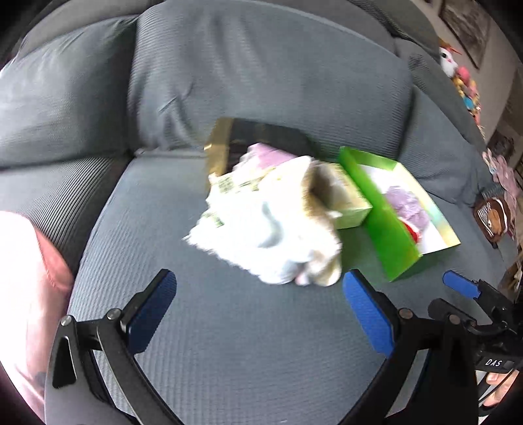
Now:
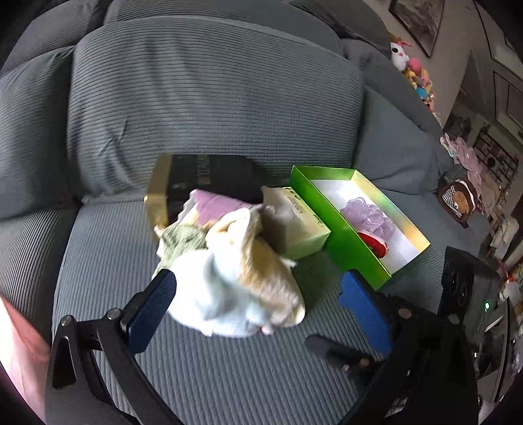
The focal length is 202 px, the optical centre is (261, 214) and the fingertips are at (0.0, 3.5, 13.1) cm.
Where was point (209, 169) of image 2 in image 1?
[267, 133]
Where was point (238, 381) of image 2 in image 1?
[263, 328]
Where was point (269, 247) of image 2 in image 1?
[319, 200]
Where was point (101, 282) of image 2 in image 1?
[145, 221]
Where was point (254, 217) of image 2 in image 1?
[312, 164]
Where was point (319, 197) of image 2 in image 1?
[364, 176]
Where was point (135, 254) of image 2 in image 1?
[183, 200]
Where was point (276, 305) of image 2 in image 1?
[316, 255]
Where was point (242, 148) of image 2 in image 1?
[297, 123]
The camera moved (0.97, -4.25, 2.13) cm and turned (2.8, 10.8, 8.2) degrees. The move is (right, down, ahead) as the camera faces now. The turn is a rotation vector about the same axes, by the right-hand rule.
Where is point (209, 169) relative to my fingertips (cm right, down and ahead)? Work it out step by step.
Match in image 1: (267, 133)
Lens distortion: too large to triangulate
Estimated depth ~ 27.1 cm
Right of the camera ~ -7.4 cm
Down from the camera ~ -6.3 cm
Offset = (right, down, depth) - fingertips = (-7.4, -6.3, 27.1) - (0.0, 3.5, 13.1) = (-7.4, -9.8, 14.0) cm
Between the fingers? no
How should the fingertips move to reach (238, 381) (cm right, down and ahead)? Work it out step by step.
Match in image 1: (263, 328)
Lens distortion: too large to triangulate
Estimated depth ~ 15.3 cm
Right of the camera ~ -2.4 cm
Down from the camera ~ 17.2 cm
Offset = (right, down, depth) - fingertips = (-2.4, 17.2, 15.3) - (0.0, 3.5, 13.1) = (-2.4, 13.7, 2.2) cm
Between the fingers? no
